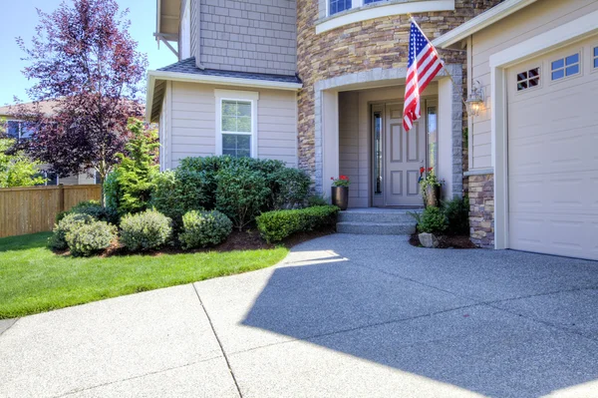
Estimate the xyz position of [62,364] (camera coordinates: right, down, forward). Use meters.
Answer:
(-1.56, 1.09, 2.65)

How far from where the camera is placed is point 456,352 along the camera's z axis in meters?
2.56

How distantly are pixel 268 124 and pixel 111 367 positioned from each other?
7.52 m

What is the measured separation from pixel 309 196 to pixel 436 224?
299 centimetres

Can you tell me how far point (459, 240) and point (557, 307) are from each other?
331cm

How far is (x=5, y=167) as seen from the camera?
15.5m

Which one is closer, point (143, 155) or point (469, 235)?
point (469, 235)

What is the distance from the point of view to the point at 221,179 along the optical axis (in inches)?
300

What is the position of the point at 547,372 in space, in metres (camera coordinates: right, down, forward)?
(1.39, 0.97, 2.25)

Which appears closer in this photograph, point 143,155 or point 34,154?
point 143,155

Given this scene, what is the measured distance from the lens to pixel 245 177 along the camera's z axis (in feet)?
25.0

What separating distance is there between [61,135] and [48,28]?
3.05 m

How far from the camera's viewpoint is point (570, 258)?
16.8 feet

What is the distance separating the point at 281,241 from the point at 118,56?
27.8 ft

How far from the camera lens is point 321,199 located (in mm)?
8391

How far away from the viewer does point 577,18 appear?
484cm

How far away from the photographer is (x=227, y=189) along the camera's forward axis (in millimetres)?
7516

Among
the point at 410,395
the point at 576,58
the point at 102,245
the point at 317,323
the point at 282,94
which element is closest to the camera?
the point at 410,395

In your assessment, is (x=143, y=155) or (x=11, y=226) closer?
(x=143, y=155)

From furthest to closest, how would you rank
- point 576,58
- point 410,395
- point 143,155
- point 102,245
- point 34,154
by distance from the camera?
point 34,154
point 143,155
point 102,245
point 576,58
point 410,395

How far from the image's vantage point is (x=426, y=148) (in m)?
9.16

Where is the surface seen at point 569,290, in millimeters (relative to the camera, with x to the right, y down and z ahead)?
(2536, 859, 3770)

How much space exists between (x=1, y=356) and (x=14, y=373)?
40 centimetres
